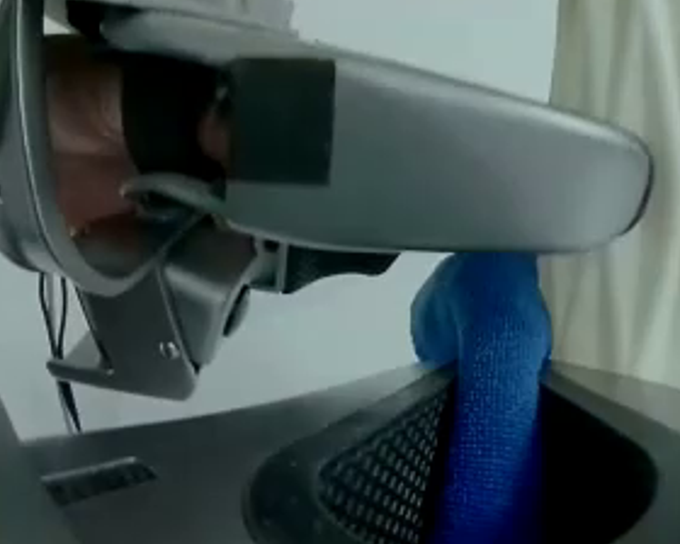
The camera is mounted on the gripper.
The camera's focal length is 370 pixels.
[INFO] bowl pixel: No bowl in this image
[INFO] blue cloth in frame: 1
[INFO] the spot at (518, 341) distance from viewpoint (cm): 8.4
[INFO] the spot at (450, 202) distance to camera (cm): 5.9
